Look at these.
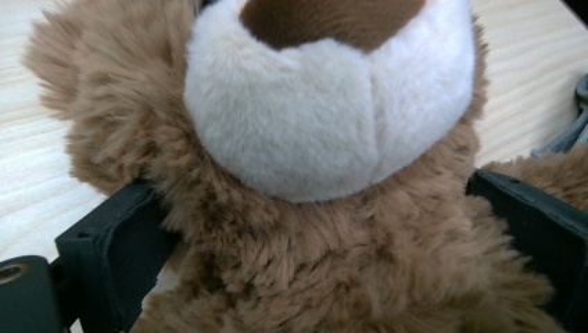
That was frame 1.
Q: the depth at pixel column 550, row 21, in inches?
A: It's about 10.5 in away.
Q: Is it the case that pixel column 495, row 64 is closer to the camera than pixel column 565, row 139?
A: No.
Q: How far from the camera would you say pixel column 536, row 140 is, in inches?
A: I'd estimate 8.1 in.
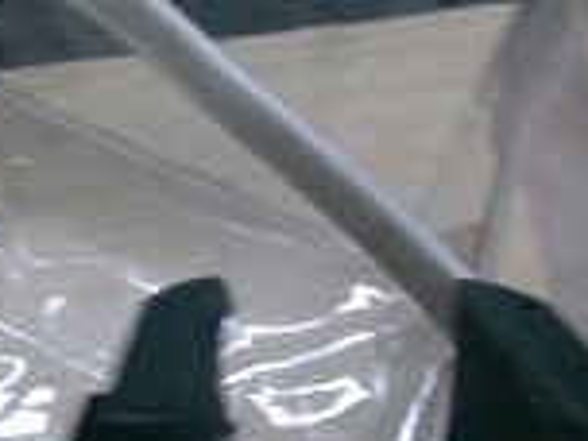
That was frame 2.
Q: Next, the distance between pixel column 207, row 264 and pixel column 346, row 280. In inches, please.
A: It's about 2.2 in.
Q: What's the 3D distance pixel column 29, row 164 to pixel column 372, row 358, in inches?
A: Looks like 6.2 in.
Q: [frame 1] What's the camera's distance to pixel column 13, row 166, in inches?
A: Approximately 5.3 in.
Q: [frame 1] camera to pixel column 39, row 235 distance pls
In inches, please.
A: I'd estimate 5.0 in.
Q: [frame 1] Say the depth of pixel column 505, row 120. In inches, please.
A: Maybe 8.2 in.
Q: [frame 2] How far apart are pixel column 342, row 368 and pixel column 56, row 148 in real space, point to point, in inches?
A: My estimate is 5.8 in.
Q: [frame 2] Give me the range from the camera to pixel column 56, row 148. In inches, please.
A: Its depth is about 13.6 in.
